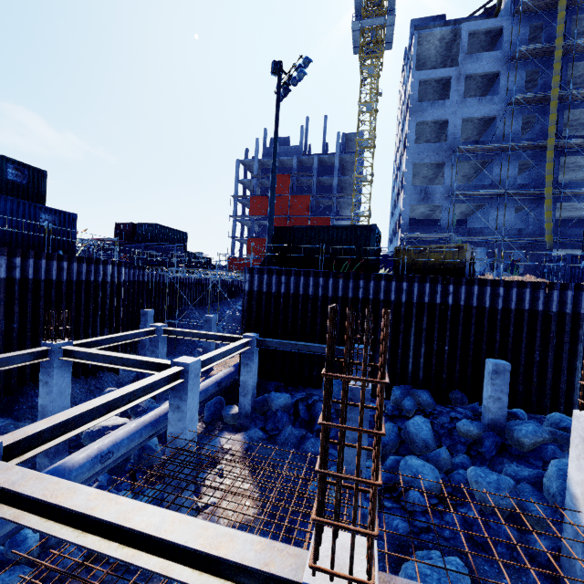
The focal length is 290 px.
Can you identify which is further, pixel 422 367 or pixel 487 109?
pixel 487 109

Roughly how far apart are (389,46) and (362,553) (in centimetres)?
5689

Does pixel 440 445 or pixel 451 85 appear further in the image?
pixel 451 85

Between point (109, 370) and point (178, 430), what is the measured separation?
11.7 m

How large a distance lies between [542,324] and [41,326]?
2238 centimetres

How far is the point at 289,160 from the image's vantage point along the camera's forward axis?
57.3 m

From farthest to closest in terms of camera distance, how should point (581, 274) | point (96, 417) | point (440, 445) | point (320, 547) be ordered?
point (581, 274)
point (440, 445)
point (96, 417)
point (320, 547)

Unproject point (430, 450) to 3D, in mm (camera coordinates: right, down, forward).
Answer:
(5038, 5769, 10641)

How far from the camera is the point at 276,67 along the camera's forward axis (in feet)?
52.2

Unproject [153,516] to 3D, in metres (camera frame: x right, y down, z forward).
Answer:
(-1.48, 2.40, 3.12)

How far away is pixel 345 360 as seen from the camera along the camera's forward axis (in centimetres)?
234

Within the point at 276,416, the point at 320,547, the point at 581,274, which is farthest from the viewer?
the point at 581,274

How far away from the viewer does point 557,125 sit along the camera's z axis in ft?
82.9

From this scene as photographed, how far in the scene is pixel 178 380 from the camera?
826cm

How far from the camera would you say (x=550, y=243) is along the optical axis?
22.8m

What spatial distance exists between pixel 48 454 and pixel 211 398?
7.62 metres

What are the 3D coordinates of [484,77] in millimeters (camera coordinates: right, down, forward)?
(18460, -20652, 28062)

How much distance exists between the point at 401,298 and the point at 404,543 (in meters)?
9.14

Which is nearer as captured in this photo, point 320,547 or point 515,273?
point 320,547

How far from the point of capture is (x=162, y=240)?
113 feet

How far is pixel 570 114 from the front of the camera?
2662 cm

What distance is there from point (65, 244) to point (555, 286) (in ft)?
80.9

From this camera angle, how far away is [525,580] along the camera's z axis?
6750 mm
